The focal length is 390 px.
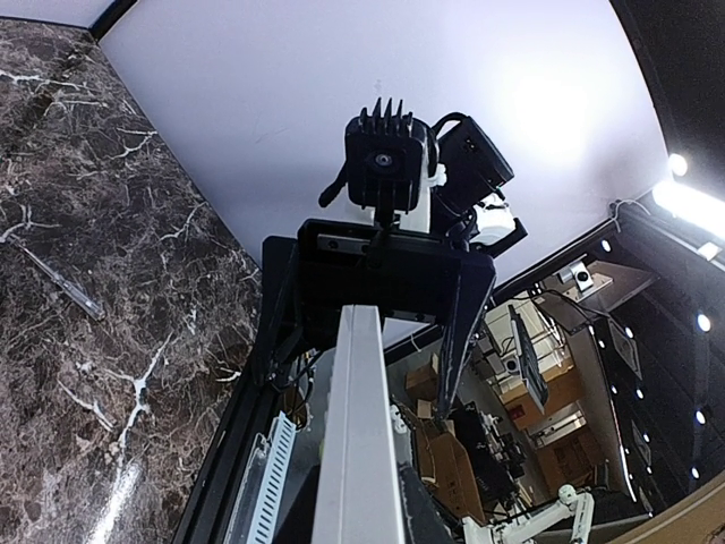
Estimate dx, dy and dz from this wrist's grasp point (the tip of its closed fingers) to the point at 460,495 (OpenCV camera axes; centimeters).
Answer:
(56.1, 111.1, 166.8)

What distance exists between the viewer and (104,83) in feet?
1.81

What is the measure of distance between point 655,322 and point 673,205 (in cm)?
450.5

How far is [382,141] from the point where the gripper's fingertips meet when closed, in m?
0.14

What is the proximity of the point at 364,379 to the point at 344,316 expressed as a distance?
4.5cm

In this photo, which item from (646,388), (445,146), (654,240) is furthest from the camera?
(646,388)

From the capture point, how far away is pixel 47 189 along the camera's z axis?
35.9 cm

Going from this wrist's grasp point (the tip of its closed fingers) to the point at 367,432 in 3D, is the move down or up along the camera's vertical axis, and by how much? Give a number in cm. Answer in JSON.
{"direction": "up", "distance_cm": 1.9}

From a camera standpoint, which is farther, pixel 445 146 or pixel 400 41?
pixel 400 41

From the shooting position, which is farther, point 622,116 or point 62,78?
point 622,116

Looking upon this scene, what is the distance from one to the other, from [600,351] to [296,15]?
6881mm

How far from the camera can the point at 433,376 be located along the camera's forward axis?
3491mm

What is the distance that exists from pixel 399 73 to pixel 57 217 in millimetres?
614

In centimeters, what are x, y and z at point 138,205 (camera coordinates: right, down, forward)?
(-31.9, -10.1, 51.3)

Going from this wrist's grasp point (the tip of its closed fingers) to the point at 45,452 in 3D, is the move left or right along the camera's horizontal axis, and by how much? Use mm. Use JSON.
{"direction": "left", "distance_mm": 260}

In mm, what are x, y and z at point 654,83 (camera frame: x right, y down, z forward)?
(1852, -1168, 1688)

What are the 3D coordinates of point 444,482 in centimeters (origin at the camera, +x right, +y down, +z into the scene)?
(50.9, 116.0, 191.0)

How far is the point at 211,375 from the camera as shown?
1.576 ft

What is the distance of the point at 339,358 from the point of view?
11.5cm

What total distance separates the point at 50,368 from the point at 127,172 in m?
0.35

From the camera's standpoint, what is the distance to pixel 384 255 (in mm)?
211

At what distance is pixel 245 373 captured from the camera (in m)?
0.55

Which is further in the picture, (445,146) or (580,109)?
(580,109)

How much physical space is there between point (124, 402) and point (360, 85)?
0.65m

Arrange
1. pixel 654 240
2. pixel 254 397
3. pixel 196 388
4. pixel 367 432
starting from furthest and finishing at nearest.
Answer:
1. pixel 654 240
2. pixel 254 397
3. pixel 196 388
4. pixel 367 432

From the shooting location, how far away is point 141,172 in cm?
55.3

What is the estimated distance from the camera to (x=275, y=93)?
691 mm
